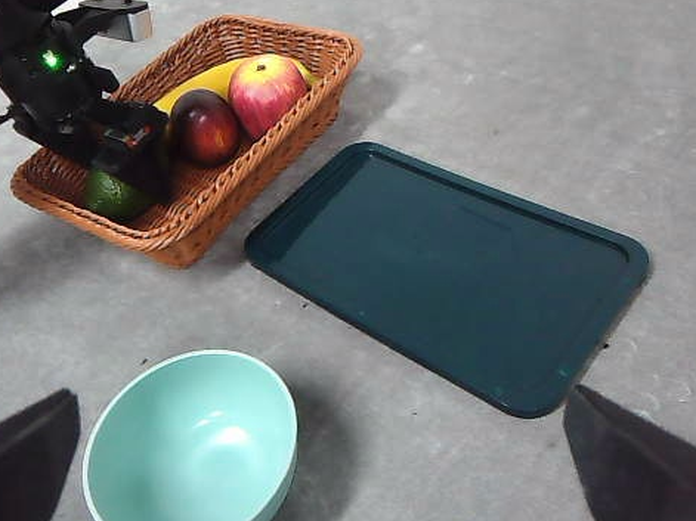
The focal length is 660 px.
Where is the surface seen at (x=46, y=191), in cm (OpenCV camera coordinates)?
(-25.9, -6.0, 56.4)

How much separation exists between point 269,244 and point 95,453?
0.718ft

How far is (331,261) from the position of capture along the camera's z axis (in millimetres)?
509

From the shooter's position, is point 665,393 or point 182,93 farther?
point 182,93

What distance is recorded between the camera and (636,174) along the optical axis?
1.722 ft

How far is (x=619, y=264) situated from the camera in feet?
1.52

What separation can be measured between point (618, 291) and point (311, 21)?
494 millimetres

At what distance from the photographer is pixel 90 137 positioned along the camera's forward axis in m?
0.50

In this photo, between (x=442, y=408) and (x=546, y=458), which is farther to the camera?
(x=442, y=408)

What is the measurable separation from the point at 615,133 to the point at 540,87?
91 millimetres

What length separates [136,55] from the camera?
0.79 metres

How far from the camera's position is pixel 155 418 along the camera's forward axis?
398 millimetres

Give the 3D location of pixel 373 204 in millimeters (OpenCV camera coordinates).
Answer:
(20, -46, 544)

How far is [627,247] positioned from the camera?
46.8 centimetres

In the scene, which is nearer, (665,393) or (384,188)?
(665,393)

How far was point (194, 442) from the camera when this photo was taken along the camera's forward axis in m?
0.41

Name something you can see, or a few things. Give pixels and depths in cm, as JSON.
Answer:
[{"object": "dark tray", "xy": [447, 275], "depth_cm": 48.3}]

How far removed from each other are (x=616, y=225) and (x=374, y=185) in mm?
189
